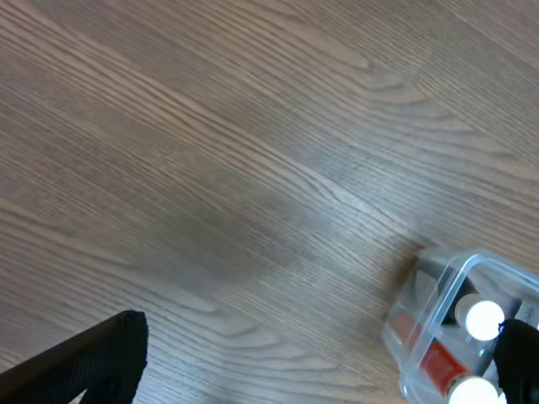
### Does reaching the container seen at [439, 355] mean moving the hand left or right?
right

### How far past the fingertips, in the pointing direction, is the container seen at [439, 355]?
approx. 13.0cm

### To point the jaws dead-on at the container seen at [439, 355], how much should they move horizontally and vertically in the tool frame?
9.3cm to the right, then 15.8cm down

